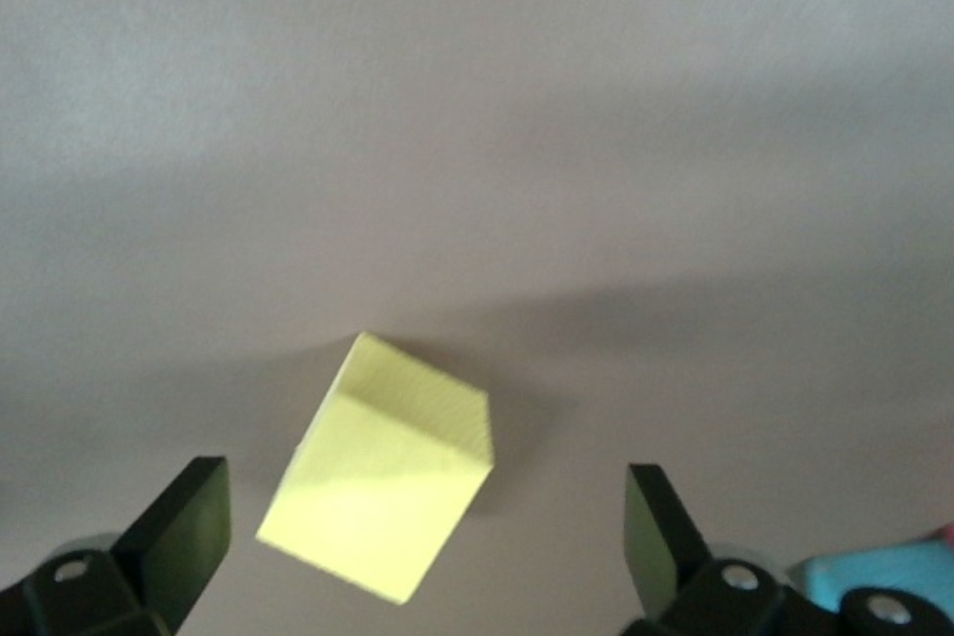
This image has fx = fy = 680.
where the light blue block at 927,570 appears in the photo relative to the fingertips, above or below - below
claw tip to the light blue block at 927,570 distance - 25.1 cm
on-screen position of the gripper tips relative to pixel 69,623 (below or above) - above
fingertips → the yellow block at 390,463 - 6.8 cm
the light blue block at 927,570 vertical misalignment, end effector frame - 8.8 cm down
